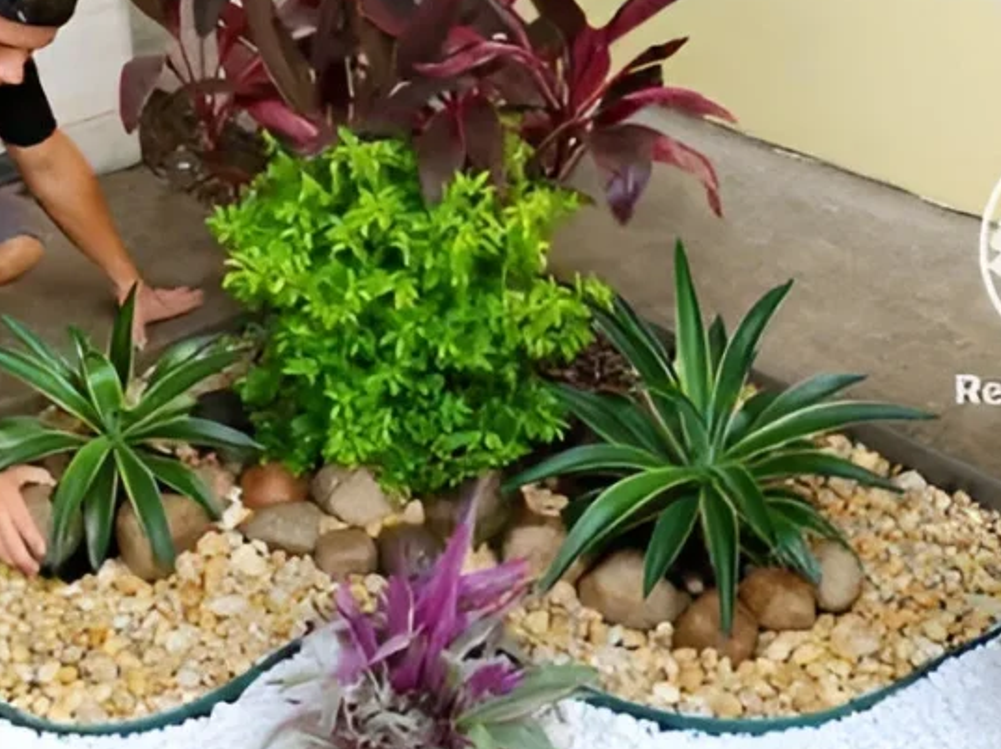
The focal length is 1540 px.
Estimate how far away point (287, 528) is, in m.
2.379
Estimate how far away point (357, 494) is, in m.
2.418
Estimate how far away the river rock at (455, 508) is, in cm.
236.1
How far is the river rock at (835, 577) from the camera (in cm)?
224.4
